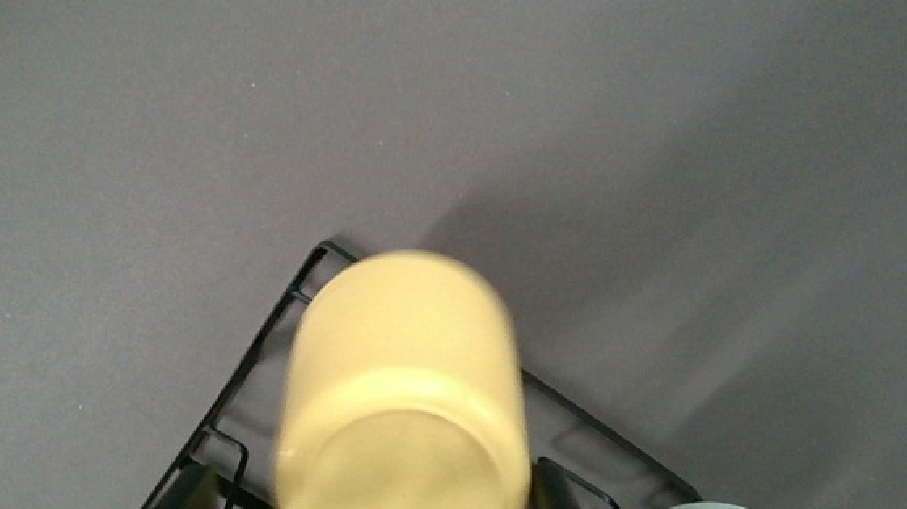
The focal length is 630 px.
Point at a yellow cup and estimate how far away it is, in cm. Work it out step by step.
Pixel: (401, 459)
Endpoints: (282, 425), (524, 425)
Apparent span = 524 - 282 = 242 px
True span ≈ 5.7 cm
Distance = focal length × true span / apparent span = 630 × 5.7 / 242 = 14.8 cm
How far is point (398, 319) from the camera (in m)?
0.163
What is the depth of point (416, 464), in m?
0.142
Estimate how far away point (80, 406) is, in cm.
30.3
